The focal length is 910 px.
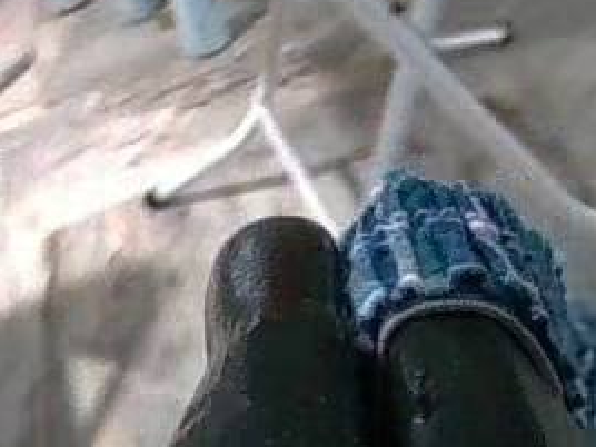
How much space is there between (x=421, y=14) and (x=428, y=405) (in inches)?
29.31

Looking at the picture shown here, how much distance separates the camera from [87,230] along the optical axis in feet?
4.234

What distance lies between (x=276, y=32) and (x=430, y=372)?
1.038 meters

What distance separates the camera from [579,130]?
1167mm

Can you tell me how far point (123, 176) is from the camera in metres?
1.361

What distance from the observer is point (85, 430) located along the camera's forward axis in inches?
40.58

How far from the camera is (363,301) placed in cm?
8.0

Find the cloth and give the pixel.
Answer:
(459, 263)

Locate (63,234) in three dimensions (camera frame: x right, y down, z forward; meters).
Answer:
(-0.337, 0.016, 1.298)

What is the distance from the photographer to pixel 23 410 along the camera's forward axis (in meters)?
1.078

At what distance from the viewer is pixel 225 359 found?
0.245ft

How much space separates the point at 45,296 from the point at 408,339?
1.194 metres

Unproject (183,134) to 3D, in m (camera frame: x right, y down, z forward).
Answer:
(-0.176, -0.138, 1.396)

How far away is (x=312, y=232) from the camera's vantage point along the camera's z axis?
0.088m
